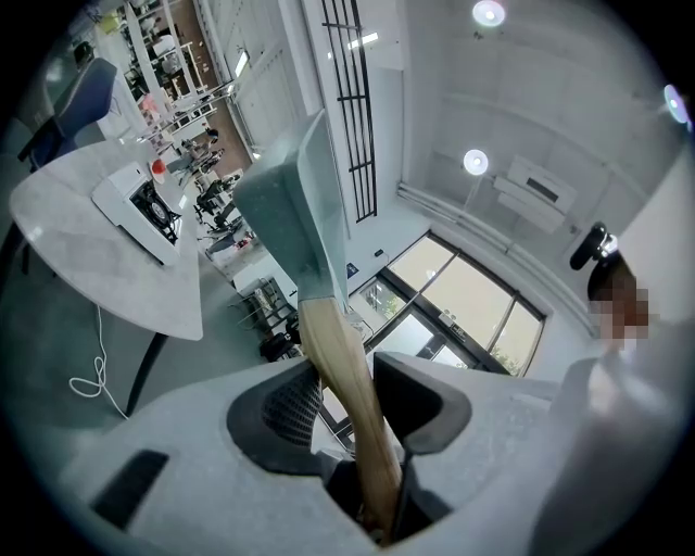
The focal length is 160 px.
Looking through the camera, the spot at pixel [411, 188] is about 344.2 centimeters away.
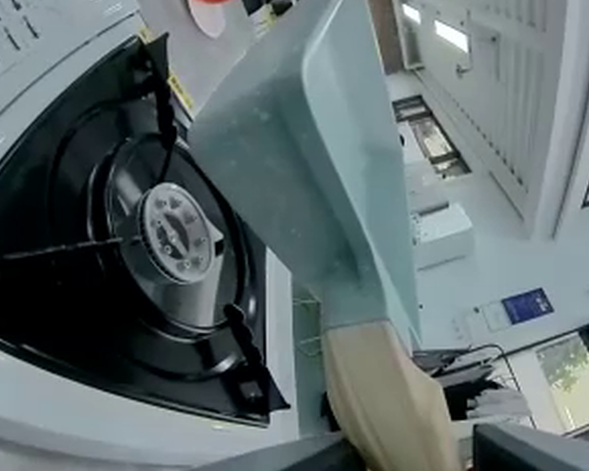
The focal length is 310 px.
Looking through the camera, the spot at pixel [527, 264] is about 226.5 centimeters away.
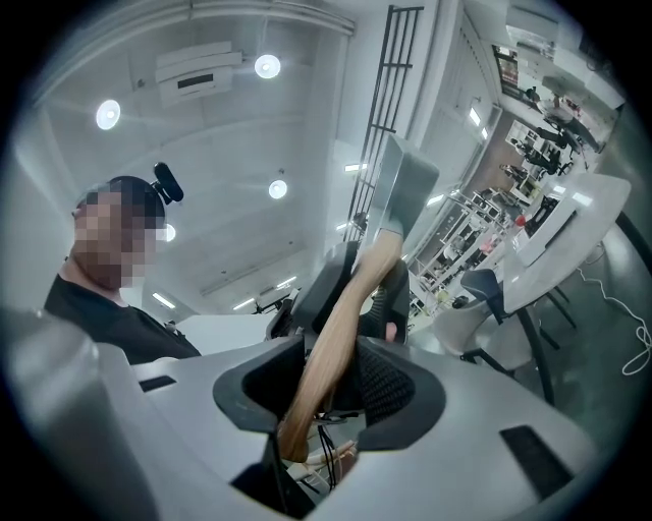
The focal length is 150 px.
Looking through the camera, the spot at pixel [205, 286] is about 442.7 centimeters away.
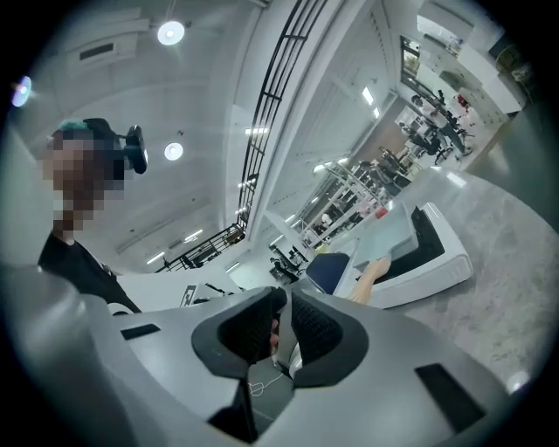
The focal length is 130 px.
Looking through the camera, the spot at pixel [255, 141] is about 266.0 centimeters away.
